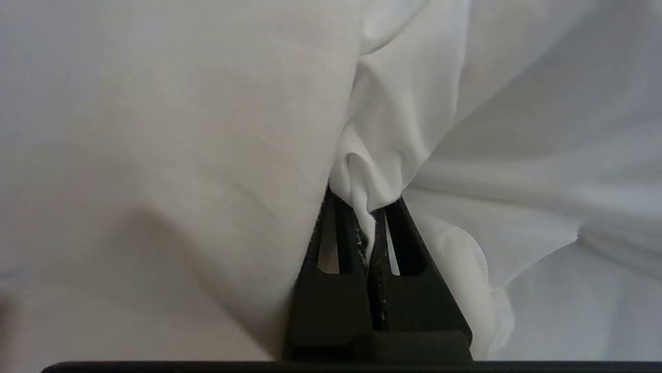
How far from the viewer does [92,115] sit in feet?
0.421

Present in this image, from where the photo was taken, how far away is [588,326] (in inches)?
6.93

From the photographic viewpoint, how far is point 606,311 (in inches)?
6.93

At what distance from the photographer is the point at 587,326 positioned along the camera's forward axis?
0.176m

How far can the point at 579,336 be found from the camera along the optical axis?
175 millimetres

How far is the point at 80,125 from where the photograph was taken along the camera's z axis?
0.427ft

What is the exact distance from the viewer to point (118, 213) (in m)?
0.138

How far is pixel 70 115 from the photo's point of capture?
12.9 cm
